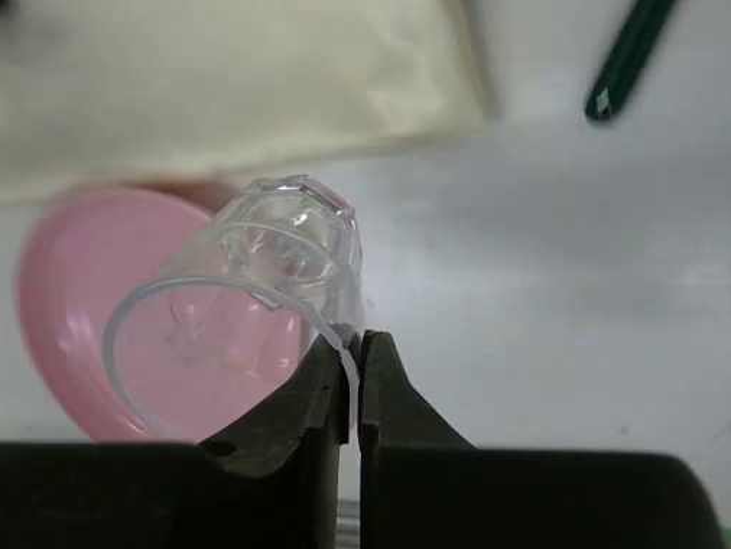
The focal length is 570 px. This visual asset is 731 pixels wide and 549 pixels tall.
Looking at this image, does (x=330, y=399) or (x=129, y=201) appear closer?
(x=330, y=399)

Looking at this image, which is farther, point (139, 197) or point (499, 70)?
point (139, 197)

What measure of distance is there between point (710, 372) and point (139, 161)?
288 mm

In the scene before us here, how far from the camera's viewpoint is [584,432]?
28.1 centimetres

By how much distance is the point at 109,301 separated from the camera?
33.4cm

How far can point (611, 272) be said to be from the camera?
0.242 metres

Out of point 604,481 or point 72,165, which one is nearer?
point 604,481

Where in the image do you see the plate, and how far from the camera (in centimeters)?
[57,291], 33.9 centimeters

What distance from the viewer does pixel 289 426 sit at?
0.085 metres

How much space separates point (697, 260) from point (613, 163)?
54 mm

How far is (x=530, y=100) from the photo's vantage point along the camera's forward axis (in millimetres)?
223

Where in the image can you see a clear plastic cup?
(265, 285)

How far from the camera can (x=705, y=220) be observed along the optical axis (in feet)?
0.728

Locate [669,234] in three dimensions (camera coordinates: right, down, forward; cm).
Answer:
(12.5, -1.6, 22.9)

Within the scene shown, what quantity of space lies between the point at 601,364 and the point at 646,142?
0.343 feet

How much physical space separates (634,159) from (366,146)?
0.362ft

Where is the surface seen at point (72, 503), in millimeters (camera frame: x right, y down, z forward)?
(-16, 13, 32)

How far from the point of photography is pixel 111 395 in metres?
0.366

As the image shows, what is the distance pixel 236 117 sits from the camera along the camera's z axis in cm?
26.0
